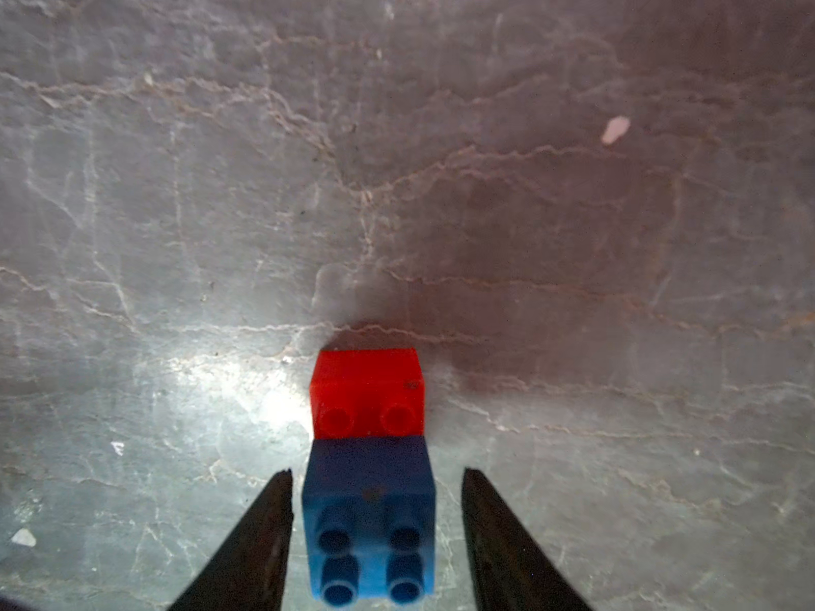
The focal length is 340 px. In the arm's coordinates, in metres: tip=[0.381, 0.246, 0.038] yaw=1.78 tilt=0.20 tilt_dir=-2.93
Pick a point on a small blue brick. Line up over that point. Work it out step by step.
Small blue brick: at (370, 489)
Spot straight below the gripper: (374, 495)
Gap right in the picture ≈ -0.001 m
Gap up in the picture ≈ 0.013 m
Picture right, in the arm's axes = (cos(yaw), sin(yaw)) = (cos(1.78), sin(1.78)) = (-0.208, 0.978)
Picture up, in the arm's axes = (-sin(yaw), cos(yaw)) = (-0.978, -0.208)
Move = gap right * picture right + gap up * picture up = -0.001 * (-0.208, 0.978) + 0.013 * (-0.978, -0.208) = (-0.013, -0.004) m
Goal = tip + move = (0.381, 0.246) + (-0.013, -0.004) = (0.368, 0.242) m
Length of the move = sqrt((-0.013)^2 + (-0.004)^2) = 0.014 m
Already lined up (within 0.02 m)? 0.014 < 0.02, so yes
